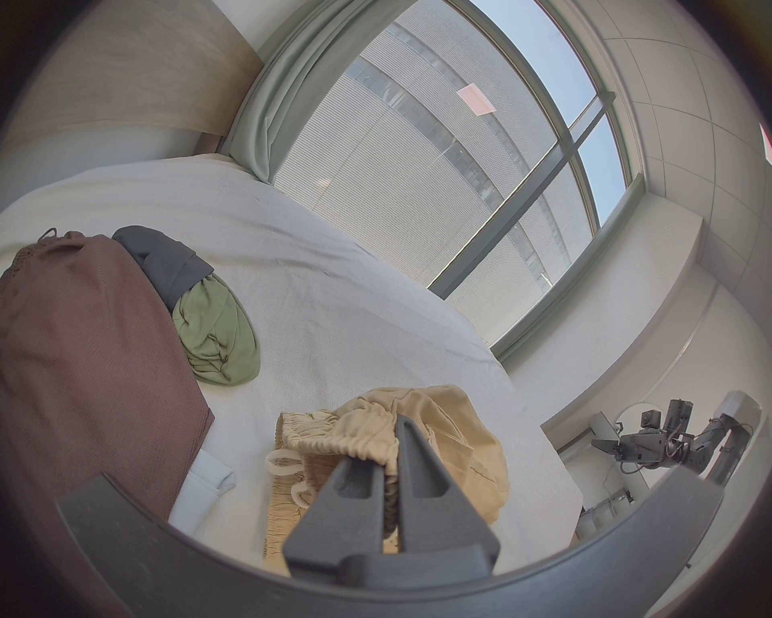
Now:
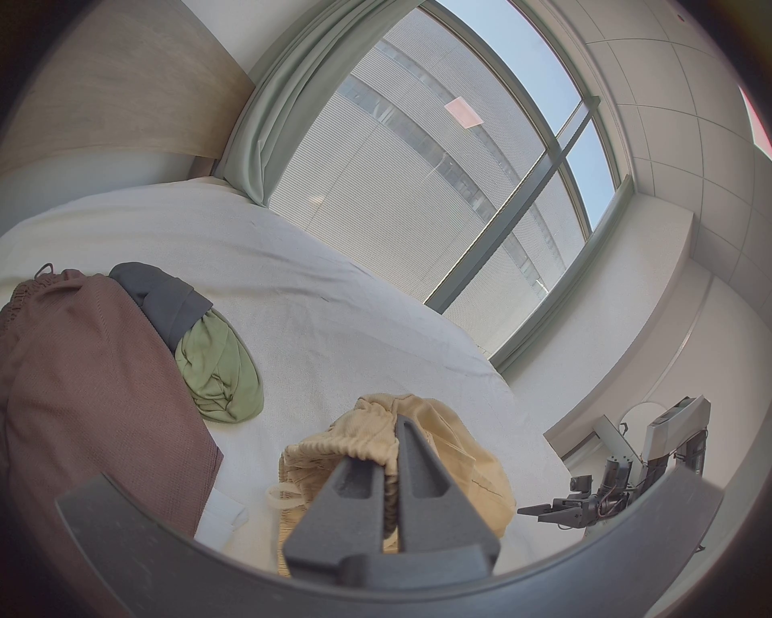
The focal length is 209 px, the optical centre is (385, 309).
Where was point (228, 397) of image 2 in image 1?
[223, 358]
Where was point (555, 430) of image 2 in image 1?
[551, 423]
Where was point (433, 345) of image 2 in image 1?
[434, 328]
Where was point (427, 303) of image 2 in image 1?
[430, 288]
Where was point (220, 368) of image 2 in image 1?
[217, 329]
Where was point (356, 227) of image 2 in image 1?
[361, 208]
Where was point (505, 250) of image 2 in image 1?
[511, 241]
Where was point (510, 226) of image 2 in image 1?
[516, 216]
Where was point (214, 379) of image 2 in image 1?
[210, 339]
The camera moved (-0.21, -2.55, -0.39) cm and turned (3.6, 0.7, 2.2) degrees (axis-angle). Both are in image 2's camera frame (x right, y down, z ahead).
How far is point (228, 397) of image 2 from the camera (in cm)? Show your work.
Same point in image 1: (223, 358)
Lens distortion: too large to triangulate
Estimated depth: about 18.9 cm
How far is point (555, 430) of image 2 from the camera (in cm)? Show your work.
Same point in image 1: (551, 423)
Lens distortion: too large to triangulate
Estimated depth: about 146.2 cm
